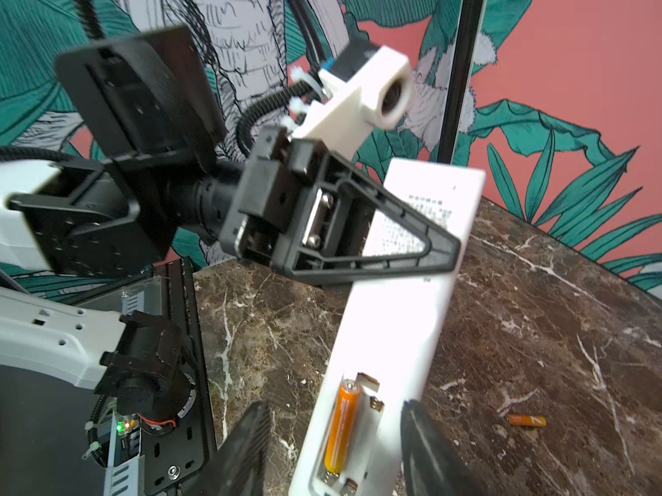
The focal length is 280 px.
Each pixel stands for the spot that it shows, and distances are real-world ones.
point column 305, row 405–point column 567, row 237 distance	24 inches.
point column 265, row 38–point column 543, row 394 distance	26 inches.
point column 270, row 189–point column 459, row 389 distance	15 inches.
measured depth of point column 543, row 394	15 inches.
farther-by point column 567, row 237 vs point column 270, row 189	18 inches.
